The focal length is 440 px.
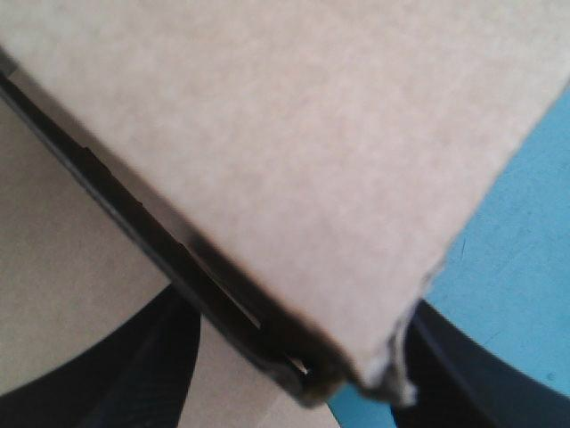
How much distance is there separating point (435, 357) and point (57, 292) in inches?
9.52

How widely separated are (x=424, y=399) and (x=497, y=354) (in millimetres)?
175

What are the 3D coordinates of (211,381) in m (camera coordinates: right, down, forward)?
(-0.039, 0.102, 0.241)

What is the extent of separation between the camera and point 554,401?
0.07 metres

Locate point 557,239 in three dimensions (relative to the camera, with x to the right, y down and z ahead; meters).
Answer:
(0.152, 0.026, 0.247)

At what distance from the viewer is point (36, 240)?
0.887 ft

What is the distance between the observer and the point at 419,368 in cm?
9.0

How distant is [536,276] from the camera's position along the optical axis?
0.797 feet

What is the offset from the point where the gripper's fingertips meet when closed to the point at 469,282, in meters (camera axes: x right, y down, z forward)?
(0.101, 0.017, 0.122)

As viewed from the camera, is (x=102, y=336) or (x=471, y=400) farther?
(x=102, y=336)

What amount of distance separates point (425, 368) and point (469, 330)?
17.2 cm

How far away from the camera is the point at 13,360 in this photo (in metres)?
0.25

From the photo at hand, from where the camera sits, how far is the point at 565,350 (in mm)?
232

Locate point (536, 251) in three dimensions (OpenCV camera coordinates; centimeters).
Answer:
(14.0, 3.2, 24.6)

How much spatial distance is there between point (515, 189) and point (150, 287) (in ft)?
0.72

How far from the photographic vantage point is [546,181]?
0.840 ft

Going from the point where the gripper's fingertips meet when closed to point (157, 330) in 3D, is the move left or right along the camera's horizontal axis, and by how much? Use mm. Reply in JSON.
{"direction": "left", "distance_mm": 27}

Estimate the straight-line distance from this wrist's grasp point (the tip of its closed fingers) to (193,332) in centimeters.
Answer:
2.6

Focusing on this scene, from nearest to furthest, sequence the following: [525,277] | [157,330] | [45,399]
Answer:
[45,399] < [157,330] < [525,277]

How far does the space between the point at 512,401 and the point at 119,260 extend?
0.24 meters

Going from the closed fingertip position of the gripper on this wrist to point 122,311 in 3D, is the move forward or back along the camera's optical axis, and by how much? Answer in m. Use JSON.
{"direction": "forward", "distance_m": 0.132}

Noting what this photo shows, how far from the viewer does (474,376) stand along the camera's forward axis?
0.07m

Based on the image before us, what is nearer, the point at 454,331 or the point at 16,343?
the point at 454,331

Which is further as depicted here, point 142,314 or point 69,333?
point 69,333

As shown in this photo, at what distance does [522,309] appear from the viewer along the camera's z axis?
23.9 centimetres

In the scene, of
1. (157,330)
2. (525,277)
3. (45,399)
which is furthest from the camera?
(525,277)

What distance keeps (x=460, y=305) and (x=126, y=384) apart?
0.21m
